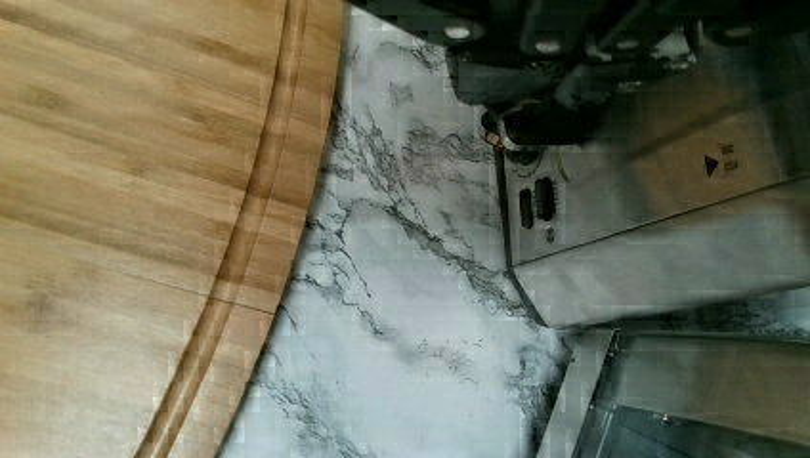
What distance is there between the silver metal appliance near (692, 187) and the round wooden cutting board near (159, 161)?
19.0 centimeters
